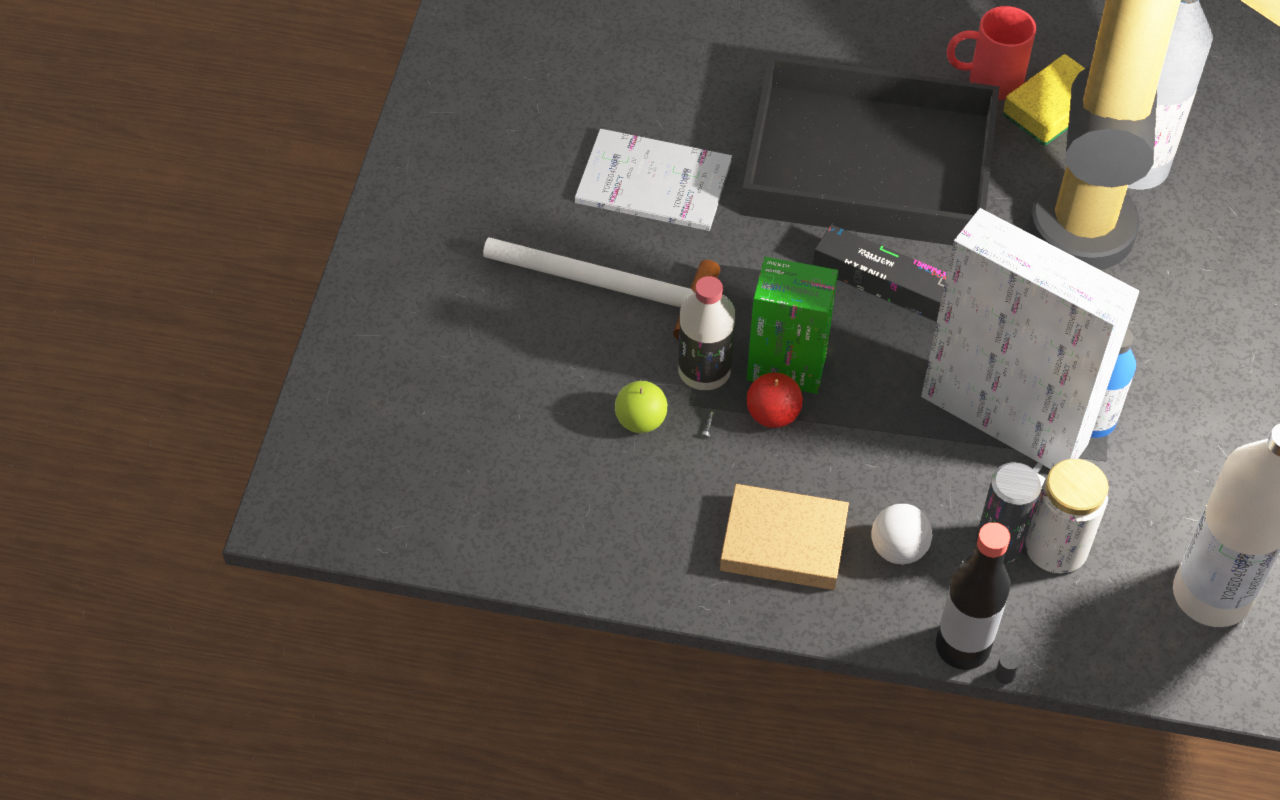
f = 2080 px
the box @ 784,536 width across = 0.13 metres
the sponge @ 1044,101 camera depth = 2.67 metres
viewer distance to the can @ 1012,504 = 2.21 metres
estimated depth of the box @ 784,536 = 2.30 metres
